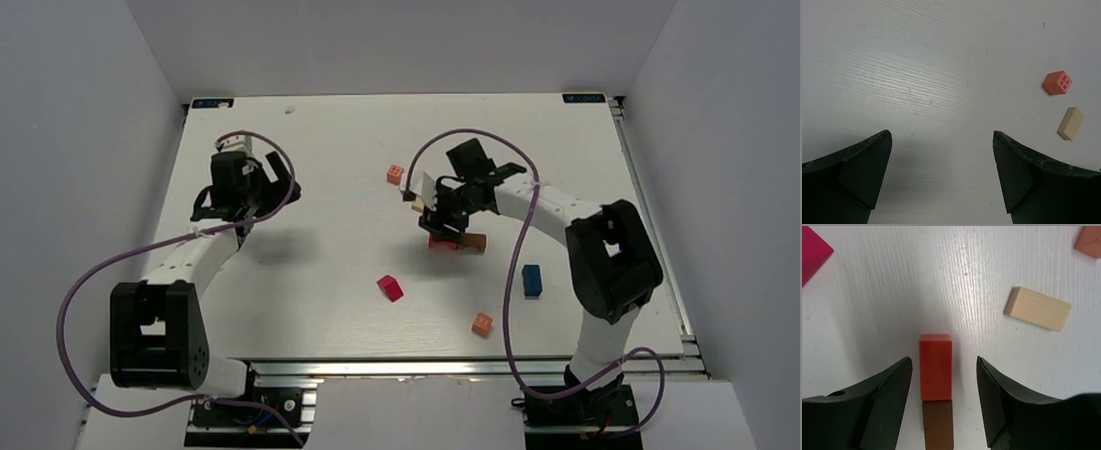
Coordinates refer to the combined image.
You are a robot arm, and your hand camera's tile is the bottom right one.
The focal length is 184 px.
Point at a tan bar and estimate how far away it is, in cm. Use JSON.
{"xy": [1038, 308], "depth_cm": 17.9}
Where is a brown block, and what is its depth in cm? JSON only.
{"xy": [938, 424], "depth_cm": 18.1}
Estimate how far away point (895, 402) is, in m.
0.107
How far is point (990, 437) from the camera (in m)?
0.097
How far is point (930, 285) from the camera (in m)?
0.178
